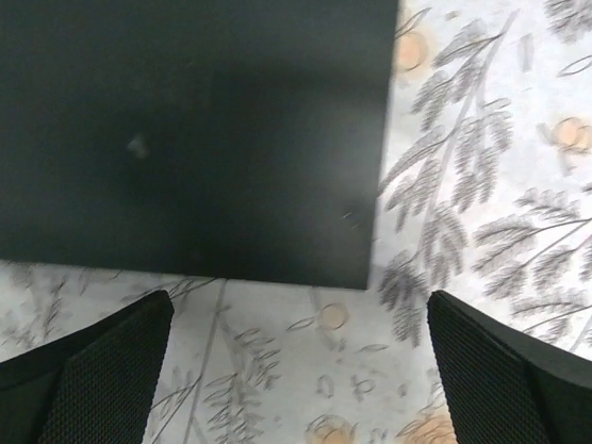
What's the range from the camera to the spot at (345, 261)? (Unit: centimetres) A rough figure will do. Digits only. 15
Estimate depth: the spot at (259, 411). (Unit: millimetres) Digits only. 158
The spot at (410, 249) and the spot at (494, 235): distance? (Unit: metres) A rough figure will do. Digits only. 0.03
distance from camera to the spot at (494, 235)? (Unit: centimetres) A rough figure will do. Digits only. 15
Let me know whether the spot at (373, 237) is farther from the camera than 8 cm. yes
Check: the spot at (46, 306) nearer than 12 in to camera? yes
